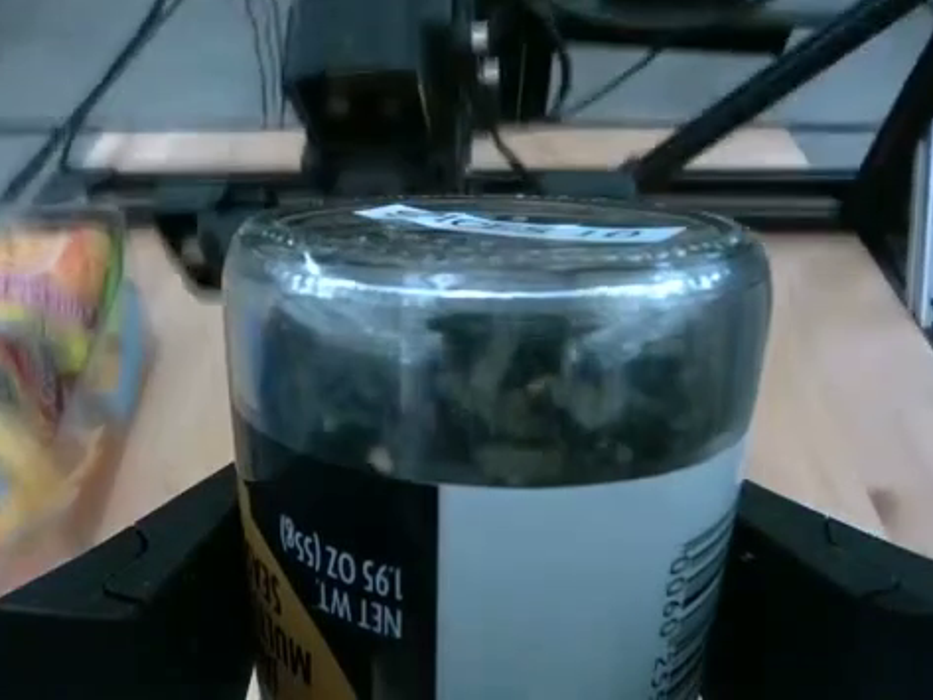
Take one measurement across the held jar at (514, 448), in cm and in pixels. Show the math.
Physical size: about 5.4 cm
Opposite edges: (235, 448), (744, 448)
Size in pixels = 744 - 235 = 509 px
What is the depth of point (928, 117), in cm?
46.1
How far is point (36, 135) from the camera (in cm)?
250.8
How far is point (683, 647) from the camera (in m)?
0.068
